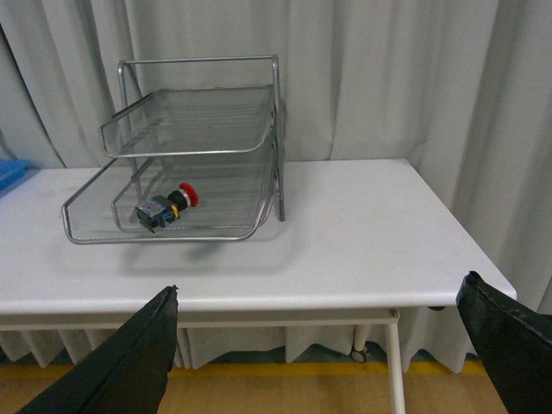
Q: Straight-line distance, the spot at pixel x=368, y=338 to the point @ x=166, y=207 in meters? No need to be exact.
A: About 0.89 m apart.
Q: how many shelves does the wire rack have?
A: the rack has two shelves.
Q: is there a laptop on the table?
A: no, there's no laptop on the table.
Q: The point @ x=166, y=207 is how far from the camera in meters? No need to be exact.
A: It's roughly 0.44 m from the lens.
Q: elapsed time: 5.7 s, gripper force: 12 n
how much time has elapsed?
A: 5.7 s have elapsed.
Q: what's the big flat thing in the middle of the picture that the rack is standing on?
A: a white table
